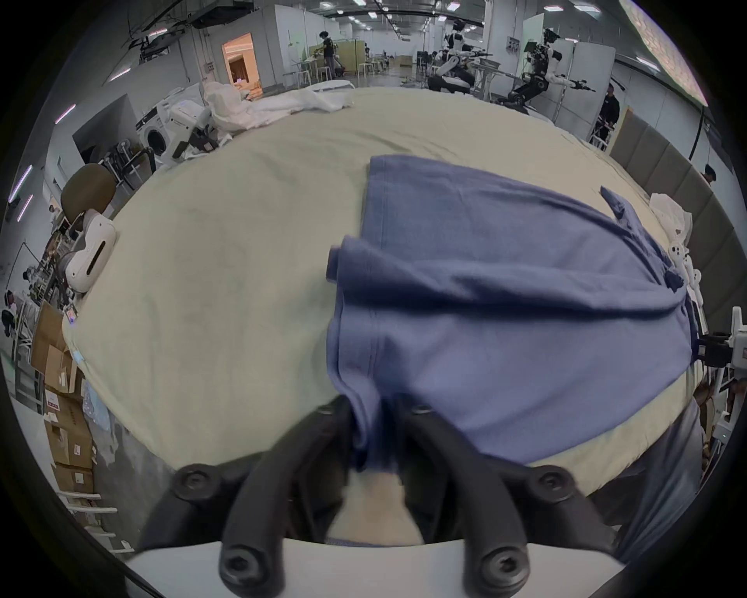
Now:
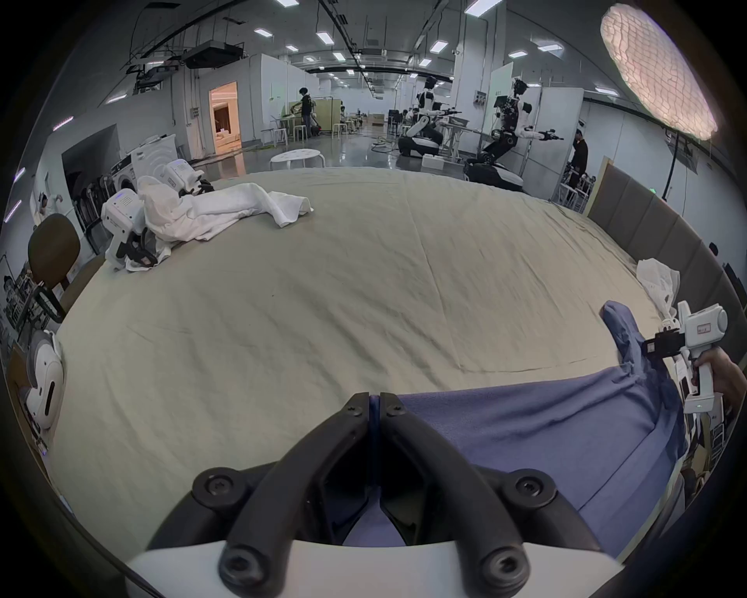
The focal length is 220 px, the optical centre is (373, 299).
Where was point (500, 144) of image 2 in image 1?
[531, 87]
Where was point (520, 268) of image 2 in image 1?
[524, 144]
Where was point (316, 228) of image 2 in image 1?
[356, 116]
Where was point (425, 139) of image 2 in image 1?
[455, 79]
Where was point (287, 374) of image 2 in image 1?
[344, 156]
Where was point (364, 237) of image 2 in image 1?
[397, 114]
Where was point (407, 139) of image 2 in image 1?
[437, 78]
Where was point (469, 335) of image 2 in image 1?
[475, 154]
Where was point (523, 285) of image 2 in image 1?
[524, 150]
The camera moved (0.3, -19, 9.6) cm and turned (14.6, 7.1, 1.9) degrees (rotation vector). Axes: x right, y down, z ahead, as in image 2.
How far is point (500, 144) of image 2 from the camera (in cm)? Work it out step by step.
In image 1: (531, 87)
Lens distortion: too large to triangulate
Depth ≈ 178.8 cm
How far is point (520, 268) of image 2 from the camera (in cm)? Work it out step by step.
In image 1: (524, 144)
Lens distortion: too large to triangulate
Depth ≈ 33.7 cm
